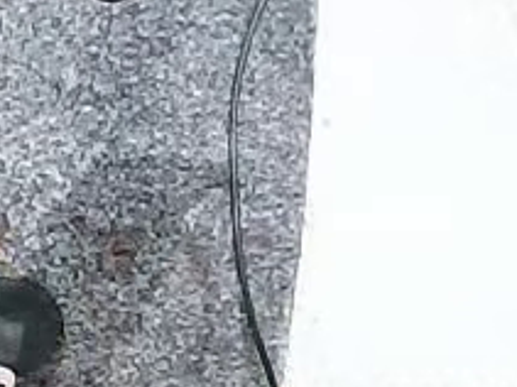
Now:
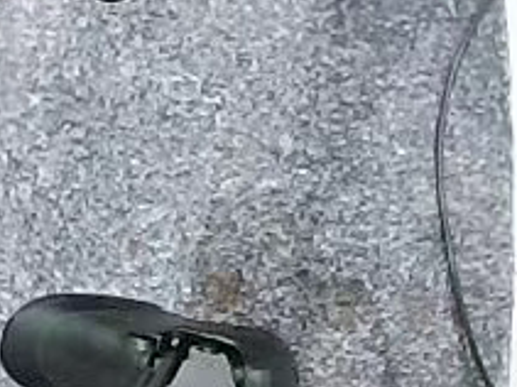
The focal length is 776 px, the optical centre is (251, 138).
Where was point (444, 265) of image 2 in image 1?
[233, 214]
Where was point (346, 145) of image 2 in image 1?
[138, 83]
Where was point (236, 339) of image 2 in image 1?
out of view
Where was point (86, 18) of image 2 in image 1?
out of view
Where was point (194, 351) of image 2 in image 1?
out of view
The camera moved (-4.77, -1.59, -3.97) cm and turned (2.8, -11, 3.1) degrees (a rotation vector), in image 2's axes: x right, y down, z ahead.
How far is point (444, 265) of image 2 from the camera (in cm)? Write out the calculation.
Same point in image 1: (233, 214)
Lens distortion: small
Without the rotation = (233, 214) rotated by (-2.8, 11, -3.1) degrees = (389, 251)
Parallax in x = 389 − 444 = -55 px
Pixels from centre = 389 − 251 = 138 px
Depth = (focal length × move right − pixels from centre × move ahead) / parallax = (776 × (-4.77) − 138 × (-3.97)) / (-55) = (-3701.52 − (-547.86)) / (-55) = -3153.66 / (-55) = 57.3 cm
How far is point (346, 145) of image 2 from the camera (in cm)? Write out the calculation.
Same point in image 1: (138, 83)
Lens distortion: small
Without the rotation = (138, 83) rotated by (-2.8, 11, -3.1) degrees = (286, 124)
Parallax in x = 286 − 346 = -60 px
Pixels from centre = 286 − 251 = 35 px
Depth = (focal length × move right − pixels from centre × move ahead) / parallax = (776 × (-4.77) − 35 × (-3.97)) / (-60) = (-3701.52 − (-138.95)) / (-60) = -3562.57 / (-60) = 59.4 cm
